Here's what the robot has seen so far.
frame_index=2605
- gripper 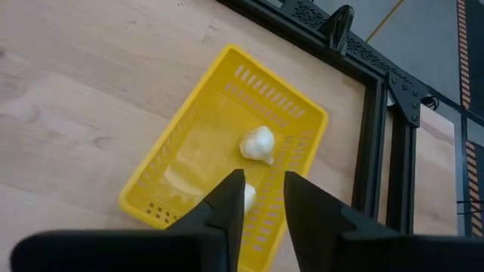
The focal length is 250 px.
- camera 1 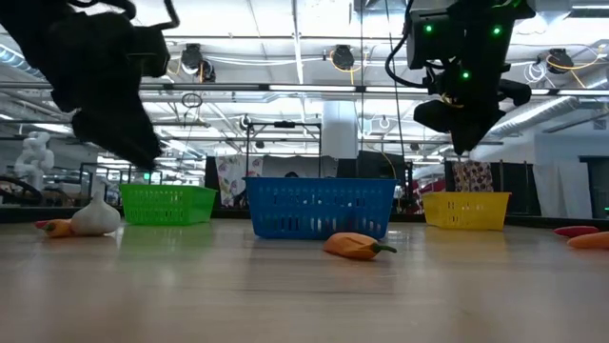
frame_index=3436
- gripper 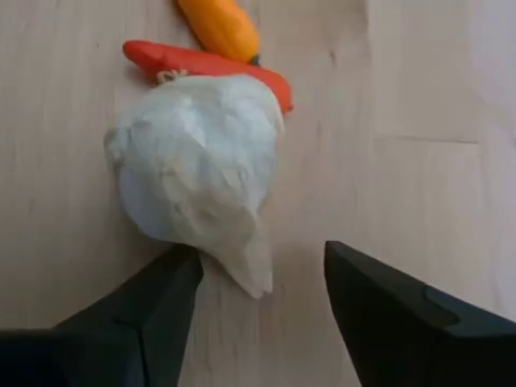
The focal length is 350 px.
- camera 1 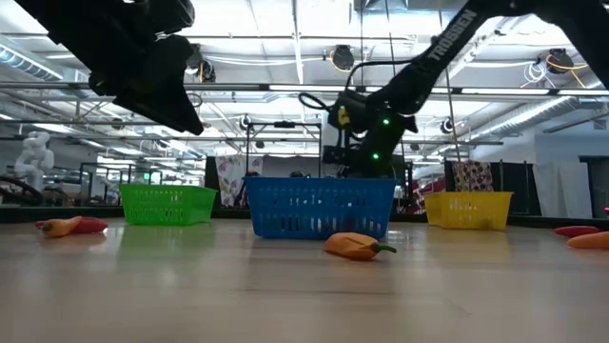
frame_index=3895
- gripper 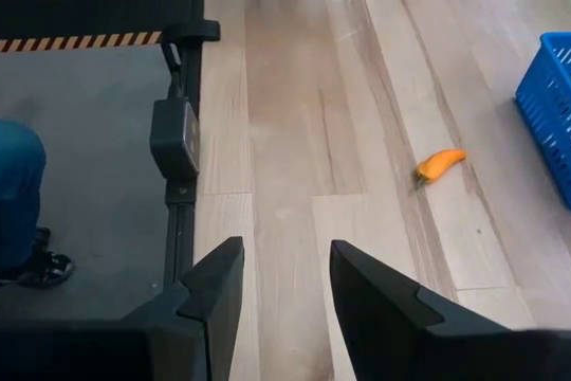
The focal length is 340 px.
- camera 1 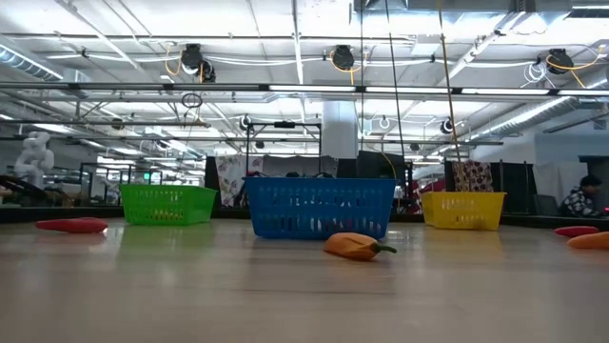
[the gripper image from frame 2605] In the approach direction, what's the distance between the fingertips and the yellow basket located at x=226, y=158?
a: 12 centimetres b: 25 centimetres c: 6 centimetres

a: 12 centimetres

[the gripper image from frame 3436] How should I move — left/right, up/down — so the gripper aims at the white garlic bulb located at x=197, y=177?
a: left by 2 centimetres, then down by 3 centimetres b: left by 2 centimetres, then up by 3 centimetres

b: left by 2 centimetres, then up by 3 centimetres

